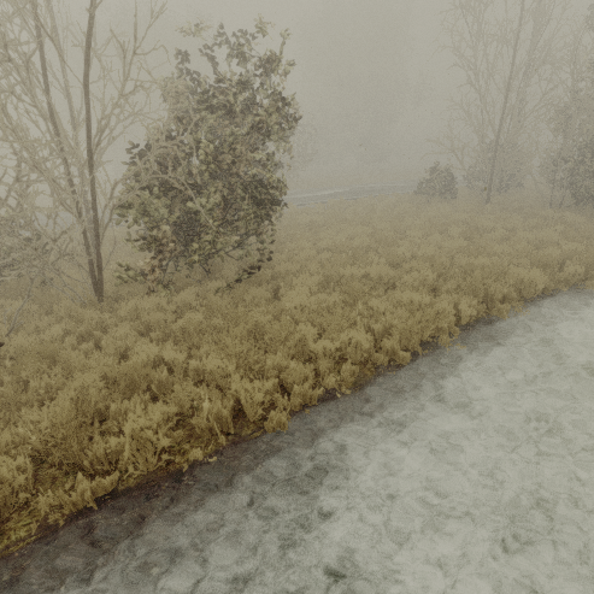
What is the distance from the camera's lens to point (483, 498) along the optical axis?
403 centimetres

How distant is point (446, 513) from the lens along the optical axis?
12.8ft

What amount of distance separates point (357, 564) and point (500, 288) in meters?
6.40

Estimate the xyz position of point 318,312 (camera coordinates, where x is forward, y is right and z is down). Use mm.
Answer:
(7759, 457, 310)

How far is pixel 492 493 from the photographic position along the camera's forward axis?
4.07m

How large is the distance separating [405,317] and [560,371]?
2.60 meters

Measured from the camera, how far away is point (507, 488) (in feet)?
13.5

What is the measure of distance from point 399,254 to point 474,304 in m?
3.74

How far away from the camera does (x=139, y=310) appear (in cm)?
771

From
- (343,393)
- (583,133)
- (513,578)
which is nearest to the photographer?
(513,578)

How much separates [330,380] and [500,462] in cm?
244

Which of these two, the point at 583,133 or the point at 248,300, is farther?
the point at 583,133

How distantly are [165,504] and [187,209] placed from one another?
599 cm

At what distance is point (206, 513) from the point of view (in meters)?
4.01

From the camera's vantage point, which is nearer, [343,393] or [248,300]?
[343,393]

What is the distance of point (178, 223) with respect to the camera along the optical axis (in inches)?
337

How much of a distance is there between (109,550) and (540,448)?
482 cm

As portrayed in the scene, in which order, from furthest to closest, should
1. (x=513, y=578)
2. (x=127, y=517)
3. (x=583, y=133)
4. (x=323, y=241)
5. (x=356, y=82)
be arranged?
(x=356, y=82) → (x=583, y=133) → (x=323, y=241) → (x=127, y=517) → (x=513, y=578)

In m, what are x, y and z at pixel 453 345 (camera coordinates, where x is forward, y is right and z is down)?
(6.72, 2.81, 0.86)

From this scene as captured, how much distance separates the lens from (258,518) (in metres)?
3.93

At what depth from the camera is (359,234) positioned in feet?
44.3

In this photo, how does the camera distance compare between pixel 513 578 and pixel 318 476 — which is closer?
pixel 513 578
